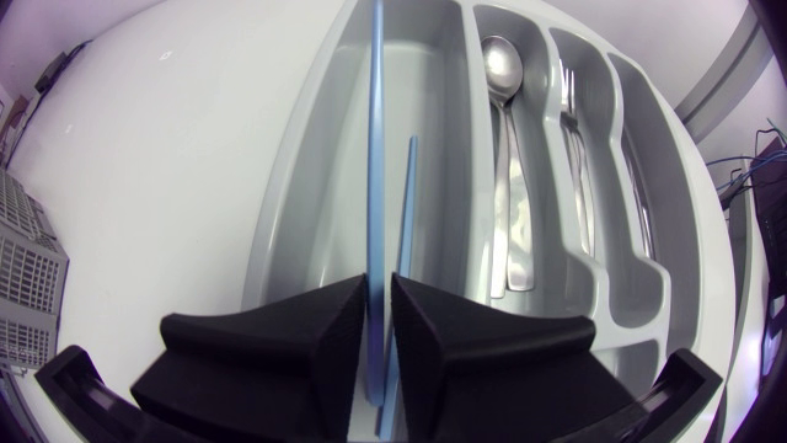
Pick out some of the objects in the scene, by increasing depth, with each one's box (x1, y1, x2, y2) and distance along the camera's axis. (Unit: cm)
gray cutlery tray: [243, 0, 708, 395], 10.0 cm
silver spoon: [482, 36, 534, 298], 14.5 cm
silver fork: [561, 60, 595, 256], 17.1 cm

